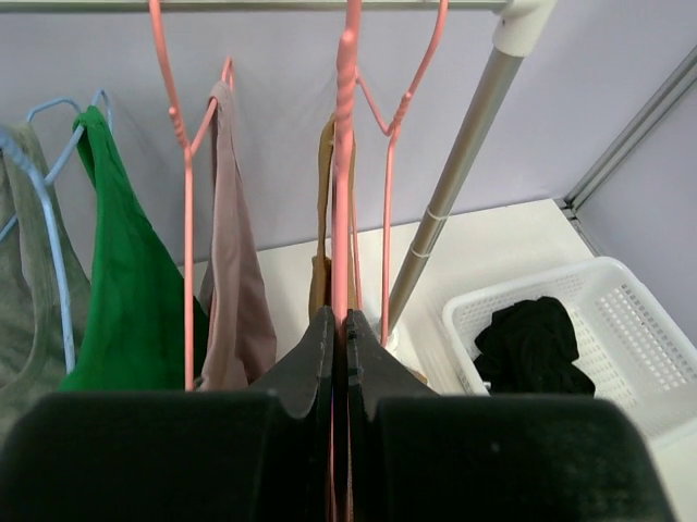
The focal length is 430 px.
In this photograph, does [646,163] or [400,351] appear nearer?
[400,351]

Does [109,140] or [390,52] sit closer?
[109,140]

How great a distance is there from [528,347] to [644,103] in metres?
0.496

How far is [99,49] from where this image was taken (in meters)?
0.374

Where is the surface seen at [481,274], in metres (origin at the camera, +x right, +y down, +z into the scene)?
(0.236, 0.017, 0.760)

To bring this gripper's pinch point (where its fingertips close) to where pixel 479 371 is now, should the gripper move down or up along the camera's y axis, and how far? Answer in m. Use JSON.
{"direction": "down", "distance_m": 0.140}

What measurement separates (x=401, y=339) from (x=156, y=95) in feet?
1.526

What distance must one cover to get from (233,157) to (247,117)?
0.552 ft

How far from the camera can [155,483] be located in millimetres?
30

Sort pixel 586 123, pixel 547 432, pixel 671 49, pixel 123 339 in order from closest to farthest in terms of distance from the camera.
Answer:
pixel 547 432
pixel 123 339
pixel 671 49
pixel 586 123

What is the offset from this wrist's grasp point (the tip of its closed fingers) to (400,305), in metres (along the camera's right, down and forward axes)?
(0.064, 0.031, 0.382)

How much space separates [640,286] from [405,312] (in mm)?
373

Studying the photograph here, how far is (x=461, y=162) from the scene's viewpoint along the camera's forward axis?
0.332 metres

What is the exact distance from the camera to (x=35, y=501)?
0.095ft

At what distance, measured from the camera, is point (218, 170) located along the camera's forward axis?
33.5 cm

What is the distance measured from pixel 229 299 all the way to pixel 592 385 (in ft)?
1.866

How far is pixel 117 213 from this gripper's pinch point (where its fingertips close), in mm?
262

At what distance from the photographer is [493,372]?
2.034ft

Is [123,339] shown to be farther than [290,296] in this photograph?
No

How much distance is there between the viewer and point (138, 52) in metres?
0.388

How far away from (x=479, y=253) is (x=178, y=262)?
0.525 metres

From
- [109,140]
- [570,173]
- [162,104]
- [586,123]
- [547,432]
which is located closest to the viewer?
[547,432]

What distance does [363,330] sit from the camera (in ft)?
0.393

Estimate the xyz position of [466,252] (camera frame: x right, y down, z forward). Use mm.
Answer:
(215, -22, 782)

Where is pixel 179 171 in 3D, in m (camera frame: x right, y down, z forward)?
(-0.211, -0.116, 0.522)

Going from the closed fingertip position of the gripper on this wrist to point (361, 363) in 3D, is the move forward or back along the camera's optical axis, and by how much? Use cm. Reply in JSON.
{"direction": "back", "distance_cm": 5.5}

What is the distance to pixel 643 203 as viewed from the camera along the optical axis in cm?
79.9
